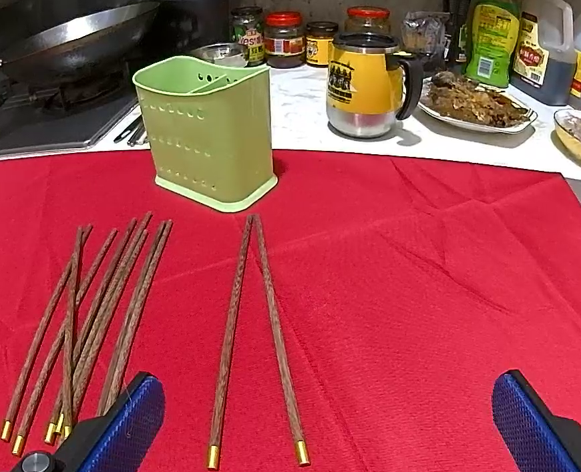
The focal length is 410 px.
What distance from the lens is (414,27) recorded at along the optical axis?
28.00 inches

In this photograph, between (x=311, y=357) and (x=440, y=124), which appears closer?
(x=311, y=357)

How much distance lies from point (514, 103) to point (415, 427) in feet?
1.934

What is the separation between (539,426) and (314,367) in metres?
0.218

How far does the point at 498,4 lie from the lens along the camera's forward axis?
643 mm

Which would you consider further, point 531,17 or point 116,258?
point 531,17

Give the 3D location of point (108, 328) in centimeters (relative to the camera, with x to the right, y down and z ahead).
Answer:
(-15.4, 7.5, 31.6)

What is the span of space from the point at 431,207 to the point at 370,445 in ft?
0.870

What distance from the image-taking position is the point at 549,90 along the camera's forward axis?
2.206 ft

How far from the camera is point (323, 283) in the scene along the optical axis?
0.344m

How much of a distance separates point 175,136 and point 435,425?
0.354 metres

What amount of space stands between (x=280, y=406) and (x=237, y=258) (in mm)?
150

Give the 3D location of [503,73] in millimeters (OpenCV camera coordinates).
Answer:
(431, -347, 725)

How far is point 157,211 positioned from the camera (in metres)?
0.436

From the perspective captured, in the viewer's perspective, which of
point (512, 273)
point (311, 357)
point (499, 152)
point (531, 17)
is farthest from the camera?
point (531, 17)

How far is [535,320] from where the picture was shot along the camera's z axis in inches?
11.69

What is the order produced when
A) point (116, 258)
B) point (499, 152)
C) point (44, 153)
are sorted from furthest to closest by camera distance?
point (44, 153), point (499, 152), point (116, 258)

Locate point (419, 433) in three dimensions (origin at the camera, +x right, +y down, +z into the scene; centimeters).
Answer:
(8.3, 12.9, 23.8)

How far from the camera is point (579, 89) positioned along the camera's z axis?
0.655 meters

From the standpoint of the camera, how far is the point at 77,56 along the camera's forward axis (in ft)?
1.927

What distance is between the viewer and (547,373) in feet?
0.846

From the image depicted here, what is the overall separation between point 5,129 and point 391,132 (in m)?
0.748

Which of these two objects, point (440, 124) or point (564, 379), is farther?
point (440, 124)
